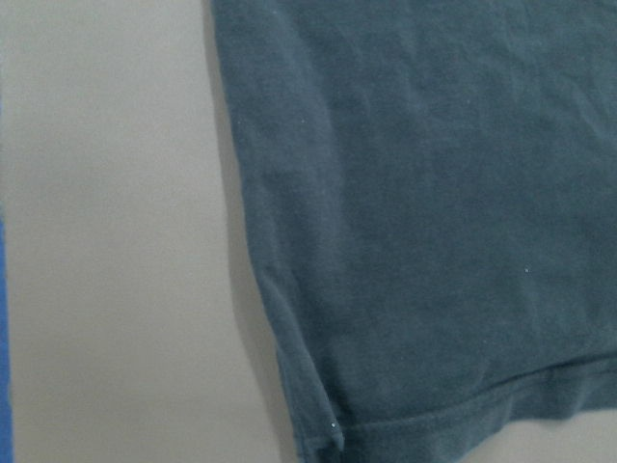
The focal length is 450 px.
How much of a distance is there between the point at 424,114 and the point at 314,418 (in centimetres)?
13.3

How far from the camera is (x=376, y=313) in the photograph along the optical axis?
0.179 meters

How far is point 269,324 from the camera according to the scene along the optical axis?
0.175m

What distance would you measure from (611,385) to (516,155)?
0.354 feet

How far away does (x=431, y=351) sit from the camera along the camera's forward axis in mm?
178

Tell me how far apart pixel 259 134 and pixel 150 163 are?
4.5cm

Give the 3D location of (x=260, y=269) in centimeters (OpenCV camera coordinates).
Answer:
(-1.9, 1.4, 17.7)

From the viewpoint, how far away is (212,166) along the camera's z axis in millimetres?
183

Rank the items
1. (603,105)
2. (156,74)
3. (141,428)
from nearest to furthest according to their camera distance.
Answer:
(141,428)
(156,74)
(603,105)

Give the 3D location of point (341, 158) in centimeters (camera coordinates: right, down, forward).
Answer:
(1.4, -3.1, 18.7)

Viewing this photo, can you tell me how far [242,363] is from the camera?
173 mm

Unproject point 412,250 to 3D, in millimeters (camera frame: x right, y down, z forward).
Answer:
(43, 7, 185)

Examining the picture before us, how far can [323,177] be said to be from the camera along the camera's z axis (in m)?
0.185

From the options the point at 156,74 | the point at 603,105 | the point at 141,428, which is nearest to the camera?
the point at 141,428

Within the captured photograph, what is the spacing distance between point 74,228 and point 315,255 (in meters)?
0.094

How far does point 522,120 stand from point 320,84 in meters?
0.092

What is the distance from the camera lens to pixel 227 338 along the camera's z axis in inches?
6.84

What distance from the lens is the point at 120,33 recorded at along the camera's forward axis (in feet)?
0.613

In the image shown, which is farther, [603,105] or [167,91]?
[603,105]

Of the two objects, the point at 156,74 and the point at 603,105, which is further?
the point at 603,105

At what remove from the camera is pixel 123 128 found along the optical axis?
0.181 meters

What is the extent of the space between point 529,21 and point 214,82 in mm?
149

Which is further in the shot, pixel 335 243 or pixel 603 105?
pixel 603 105
